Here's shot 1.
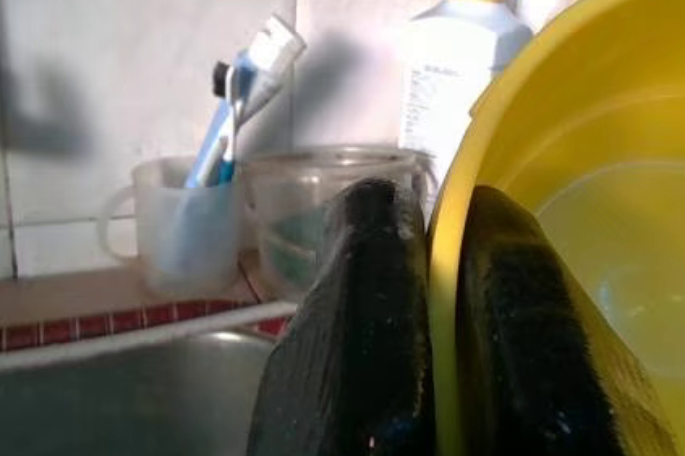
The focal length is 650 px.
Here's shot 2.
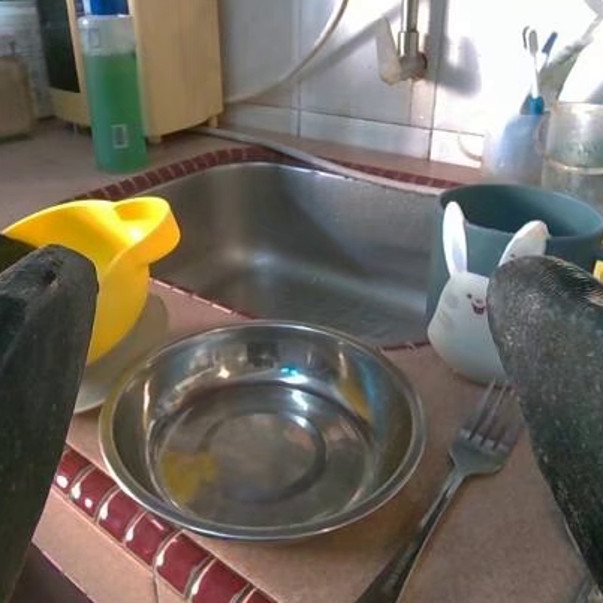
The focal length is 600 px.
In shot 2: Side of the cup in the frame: right.
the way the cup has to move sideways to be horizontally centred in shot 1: right.
